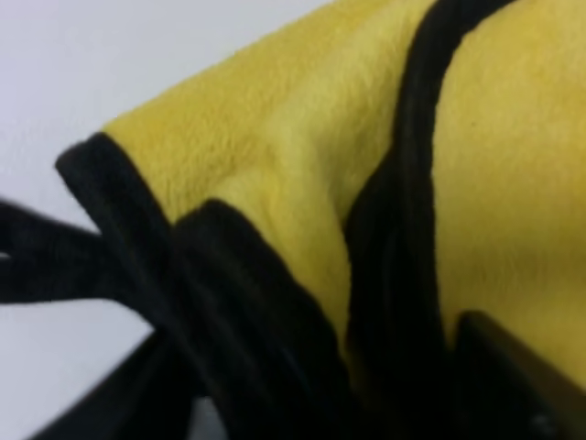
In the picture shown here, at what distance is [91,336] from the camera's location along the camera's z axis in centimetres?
11.9

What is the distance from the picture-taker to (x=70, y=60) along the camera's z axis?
0.396 ft

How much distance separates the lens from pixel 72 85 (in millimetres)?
121

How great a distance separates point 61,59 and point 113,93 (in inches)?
0.48

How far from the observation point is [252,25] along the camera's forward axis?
0.136m

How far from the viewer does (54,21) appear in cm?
12.1

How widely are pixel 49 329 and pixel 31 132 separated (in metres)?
0.042

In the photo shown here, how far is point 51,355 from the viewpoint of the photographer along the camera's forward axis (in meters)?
0.118

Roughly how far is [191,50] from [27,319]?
0.069m

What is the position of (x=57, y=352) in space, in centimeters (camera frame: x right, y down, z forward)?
(-4.9, 2.8, 11.8)

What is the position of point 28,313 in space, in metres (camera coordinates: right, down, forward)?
(-0.054, 0.020, 0.116)

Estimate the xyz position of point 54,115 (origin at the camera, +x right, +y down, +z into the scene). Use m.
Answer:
(-0.051, -0.022, 0.121)

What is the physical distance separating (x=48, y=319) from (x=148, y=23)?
6.8 cm

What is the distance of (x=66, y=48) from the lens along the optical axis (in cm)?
12.0

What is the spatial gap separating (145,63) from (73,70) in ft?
0.050

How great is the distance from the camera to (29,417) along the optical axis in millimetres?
116

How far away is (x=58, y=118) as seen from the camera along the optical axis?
121mm
